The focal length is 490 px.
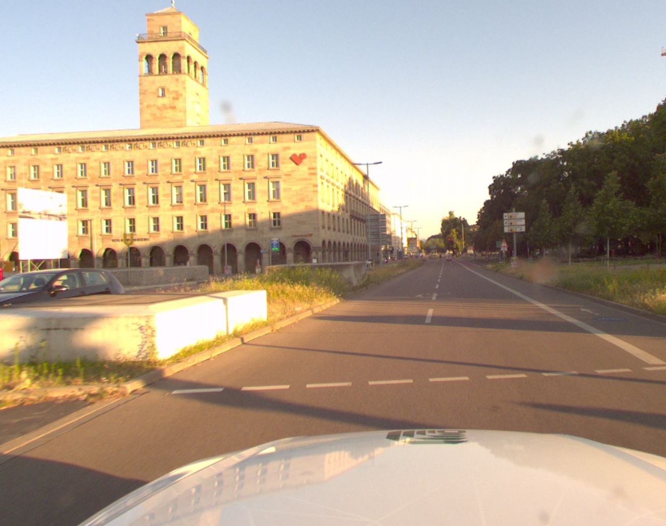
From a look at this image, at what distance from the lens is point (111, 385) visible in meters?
6.01

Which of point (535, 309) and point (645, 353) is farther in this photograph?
point (535, 309)

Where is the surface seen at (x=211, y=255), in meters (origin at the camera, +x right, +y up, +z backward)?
(-17.34, 1.18, -77.55)

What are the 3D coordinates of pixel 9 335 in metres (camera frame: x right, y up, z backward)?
(-4.14, -0.93, -7.37)

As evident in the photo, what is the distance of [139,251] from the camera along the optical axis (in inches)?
2994

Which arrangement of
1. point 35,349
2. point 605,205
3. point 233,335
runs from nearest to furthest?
point 35,349 < point 233,335 < point 605,205

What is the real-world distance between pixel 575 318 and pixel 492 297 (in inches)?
251

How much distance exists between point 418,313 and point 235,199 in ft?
205

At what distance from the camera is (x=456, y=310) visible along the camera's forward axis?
13.8 meters

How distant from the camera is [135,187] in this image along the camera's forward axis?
76.0 m

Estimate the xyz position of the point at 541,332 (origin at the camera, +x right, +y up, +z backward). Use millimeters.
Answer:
(4049, -1329, -8909)

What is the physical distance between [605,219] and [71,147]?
247ft

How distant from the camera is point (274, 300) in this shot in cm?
1542

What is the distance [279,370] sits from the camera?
6.79m

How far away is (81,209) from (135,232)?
47.0ft

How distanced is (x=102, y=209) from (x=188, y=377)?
77.5 meters

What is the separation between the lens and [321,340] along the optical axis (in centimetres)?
927

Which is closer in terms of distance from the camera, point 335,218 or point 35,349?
point 35,349

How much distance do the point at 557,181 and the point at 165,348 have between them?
69.8 m

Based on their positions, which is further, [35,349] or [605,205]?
[605,205]

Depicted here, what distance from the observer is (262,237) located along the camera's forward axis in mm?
71899

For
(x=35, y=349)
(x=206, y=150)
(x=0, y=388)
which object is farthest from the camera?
(x=206, y=150)

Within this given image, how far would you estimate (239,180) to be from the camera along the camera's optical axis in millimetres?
72584
